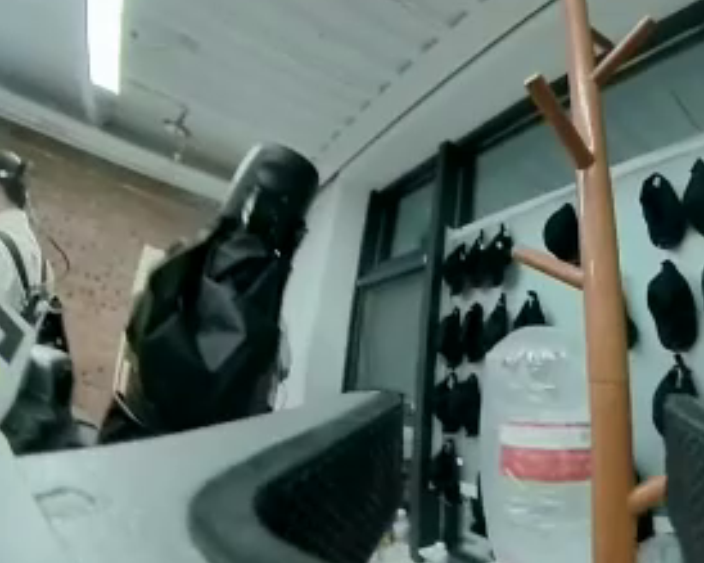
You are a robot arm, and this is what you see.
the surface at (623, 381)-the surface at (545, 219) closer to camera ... The surface at (623, 381)
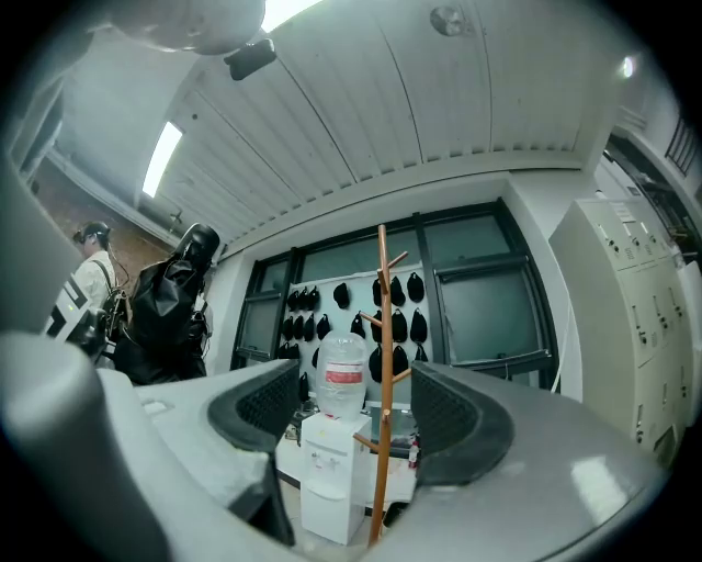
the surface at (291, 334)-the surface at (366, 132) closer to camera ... The surface at (366, 132)
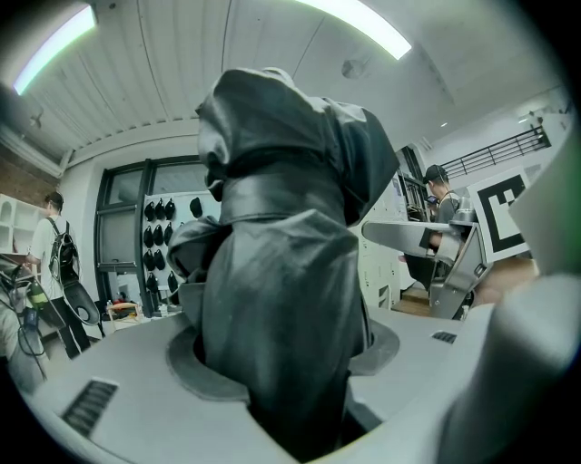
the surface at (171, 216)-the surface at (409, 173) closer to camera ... The surface at (171, 216)
